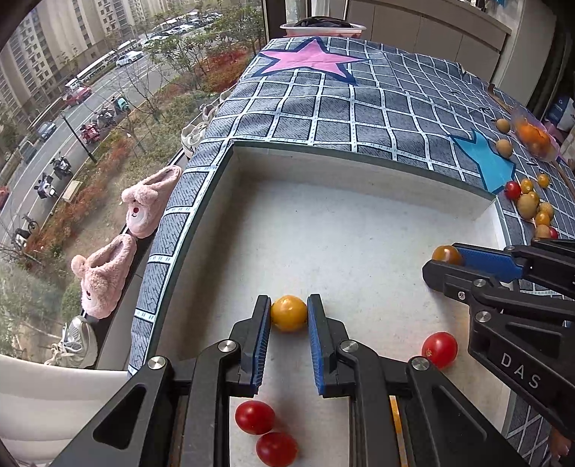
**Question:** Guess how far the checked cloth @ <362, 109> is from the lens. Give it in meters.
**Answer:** 0.231 m.

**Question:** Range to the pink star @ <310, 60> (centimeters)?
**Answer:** Its depth is about 31.6 cm.

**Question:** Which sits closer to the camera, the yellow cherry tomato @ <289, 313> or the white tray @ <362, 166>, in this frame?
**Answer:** The yellow cherry tomato is closest.

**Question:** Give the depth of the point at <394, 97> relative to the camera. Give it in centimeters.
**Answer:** Depth: 24.1 cm.

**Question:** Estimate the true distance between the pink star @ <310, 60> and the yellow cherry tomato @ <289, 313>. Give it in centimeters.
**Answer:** Around 39.5 cm.

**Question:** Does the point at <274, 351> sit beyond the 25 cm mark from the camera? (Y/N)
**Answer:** N

